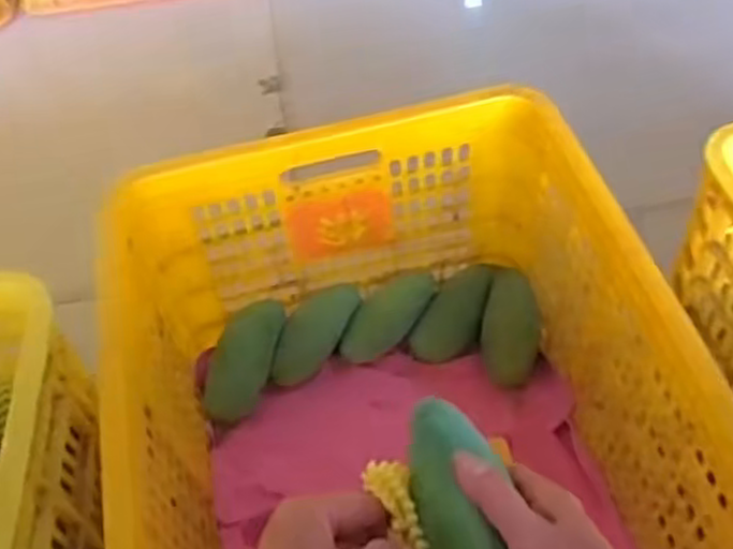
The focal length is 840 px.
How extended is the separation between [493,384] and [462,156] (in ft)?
0.817

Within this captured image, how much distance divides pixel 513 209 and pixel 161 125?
2.831 feet

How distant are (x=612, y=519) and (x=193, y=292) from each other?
46.6cm

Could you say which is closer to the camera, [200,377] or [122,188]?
[122,188]

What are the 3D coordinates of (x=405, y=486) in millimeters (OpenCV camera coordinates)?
(21, 116, 467)

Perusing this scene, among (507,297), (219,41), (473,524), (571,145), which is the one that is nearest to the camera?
(473,524)

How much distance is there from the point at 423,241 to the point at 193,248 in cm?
23.9

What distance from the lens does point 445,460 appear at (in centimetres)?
46.7

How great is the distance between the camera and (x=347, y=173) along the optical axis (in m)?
0.784

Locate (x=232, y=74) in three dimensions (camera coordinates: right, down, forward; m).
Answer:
(-0.237, -0.354, 1.471)

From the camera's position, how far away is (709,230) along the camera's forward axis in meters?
0.737

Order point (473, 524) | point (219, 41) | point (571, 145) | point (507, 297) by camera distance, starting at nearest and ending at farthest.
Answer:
point (473, 524) → point (571, 145) → point (507, 297) → point (219, 41)

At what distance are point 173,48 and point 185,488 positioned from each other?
0.941m

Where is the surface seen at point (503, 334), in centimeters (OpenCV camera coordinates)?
(14.3, 6.2, 87.6)

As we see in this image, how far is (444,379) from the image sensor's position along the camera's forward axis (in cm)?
89.8

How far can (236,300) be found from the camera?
0.899 m

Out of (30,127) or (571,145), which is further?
(30,127)

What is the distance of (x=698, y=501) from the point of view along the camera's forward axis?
0.629 metres

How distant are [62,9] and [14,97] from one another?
0.178m

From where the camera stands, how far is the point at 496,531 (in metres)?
0.436

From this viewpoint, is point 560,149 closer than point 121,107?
Yes

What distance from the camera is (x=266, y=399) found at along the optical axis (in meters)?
0.907

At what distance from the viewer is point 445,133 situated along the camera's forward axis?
0.779 metres
